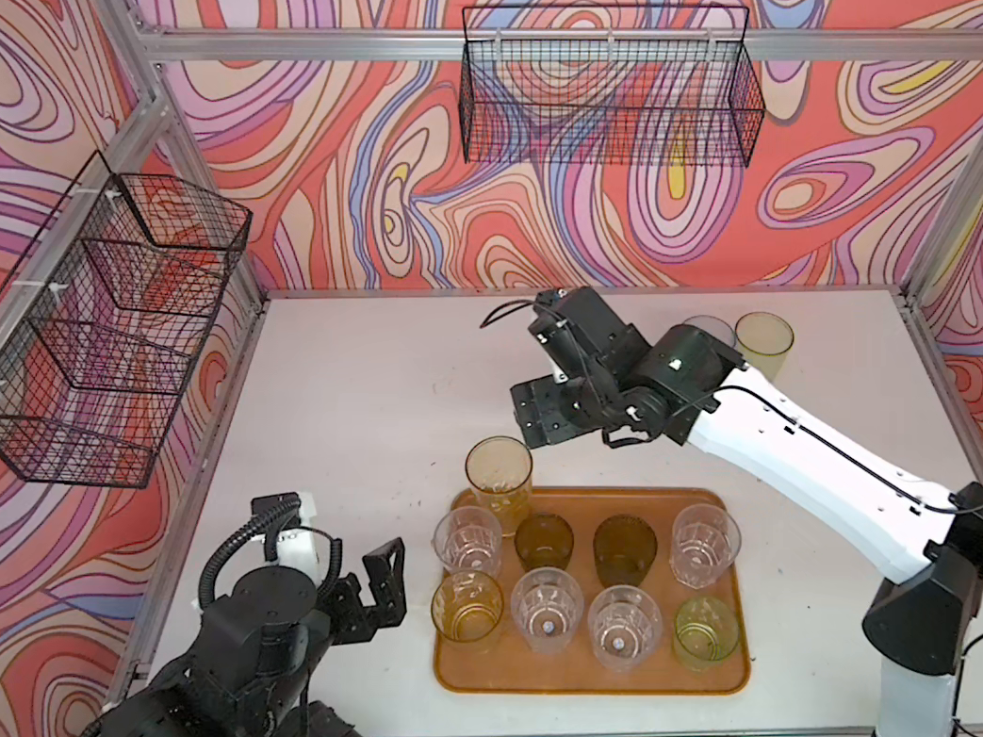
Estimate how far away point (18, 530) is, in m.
0.727
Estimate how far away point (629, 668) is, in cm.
82.6
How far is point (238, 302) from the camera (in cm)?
122.8
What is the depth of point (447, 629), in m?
0.847
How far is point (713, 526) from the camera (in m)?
0.890
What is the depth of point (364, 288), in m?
1.260
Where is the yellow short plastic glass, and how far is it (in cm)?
(466, 606), 87.0 cm
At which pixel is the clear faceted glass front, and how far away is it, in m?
(547, 603), 0.870 m
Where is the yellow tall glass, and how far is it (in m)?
(497, 466), 0.841 m
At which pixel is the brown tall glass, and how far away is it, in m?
(624, 546), 0.856 m
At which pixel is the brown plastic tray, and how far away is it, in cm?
(618, 611), 82.3 cm
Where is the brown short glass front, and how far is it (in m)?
(541, 539), 0.858 m
